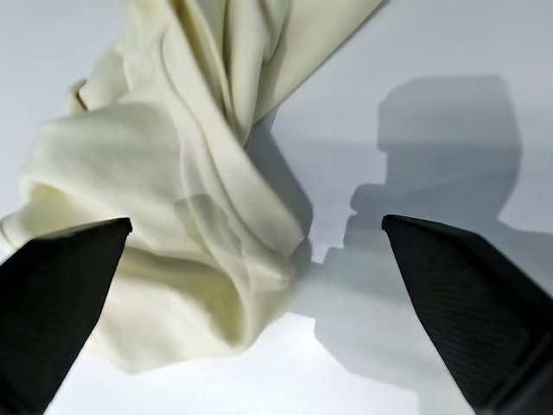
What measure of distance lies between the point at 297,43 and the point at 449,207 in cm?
10.3

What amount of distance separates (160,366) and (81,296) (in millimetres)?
71

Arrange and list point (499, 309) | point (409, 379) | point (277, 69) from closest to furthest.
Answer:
point (499, 309)
point (409, 379)
point (277, 69)

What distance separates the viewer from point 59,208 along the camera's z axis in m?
0.123

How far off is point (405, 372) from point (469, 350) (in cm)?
5.1

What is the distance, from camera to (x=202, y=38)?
0.109 m

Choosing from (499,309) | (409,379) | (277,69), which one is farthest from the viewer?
(277,69)

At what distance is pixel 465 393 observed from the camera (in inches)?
2.41

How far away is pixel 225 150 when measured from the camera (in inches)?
4.03

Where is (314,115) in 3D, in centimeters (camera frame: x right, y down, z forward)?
(1.9, -5.0, 12.7)

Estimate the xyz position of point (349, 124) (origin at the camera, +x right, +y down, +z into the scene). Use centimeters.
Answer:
(3.4, -4.4, 12.1)

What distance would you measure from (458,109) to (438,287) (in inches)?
3.12

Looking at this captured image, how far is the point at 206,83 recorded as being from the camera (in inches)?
4.08

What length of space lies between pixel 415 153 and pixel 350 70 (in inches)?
1.96

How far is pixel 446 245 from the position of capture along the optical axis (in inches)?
2.57

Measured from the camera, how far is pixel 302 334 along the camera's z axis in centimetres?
11.8

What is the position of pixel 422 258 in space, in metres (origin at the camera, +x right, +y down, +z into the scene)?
(0.042, 0.011, 0.076)

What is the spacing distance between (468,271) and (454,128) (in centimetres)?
7.4

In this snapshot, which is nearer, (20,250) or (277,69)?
(20,250)

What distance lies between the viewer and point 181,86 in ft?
0.358

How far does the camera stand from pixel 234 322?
10.1 cm

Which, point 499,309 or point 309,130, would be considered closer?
point 499,309
